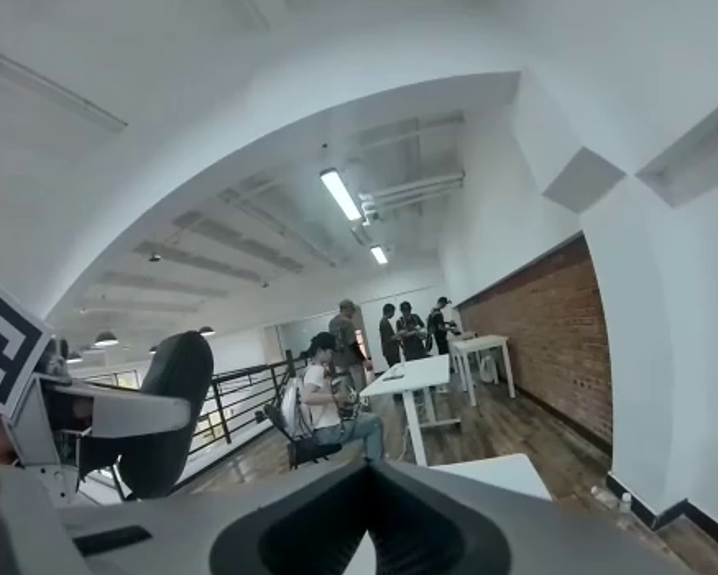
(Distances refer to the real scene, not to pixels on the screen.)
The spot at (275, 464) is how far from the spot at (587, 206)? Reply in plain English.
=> The direct distance between the spot at (587, 206) and the spot at (275, 464) works out to 3.07 metres.
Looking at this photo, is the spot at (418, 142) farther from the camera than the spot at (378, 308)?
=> No
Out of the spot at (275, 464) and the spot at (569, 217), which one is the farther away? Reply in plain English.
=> In this photo, of the spot at (275, 464) and the spot at (569, 217), the more distant one is the spot at (275, 464).
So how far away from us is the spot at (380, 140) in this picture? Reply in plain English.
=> Relative to the camera, the spot at (380, 140) sits at a depth of 2.34 metres.
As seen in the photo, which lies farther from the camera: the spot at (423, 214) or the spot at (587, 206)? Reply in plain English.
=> For the spot at (423, 214) versus the spot at (587, 206), the deeper object is the spot at (423, 214).
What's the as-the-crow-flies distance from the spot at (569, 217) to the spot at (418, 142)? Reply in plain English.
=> Going straight from the spot at (569, 217) to the spot at (418, 142) covers 1.88 metres.
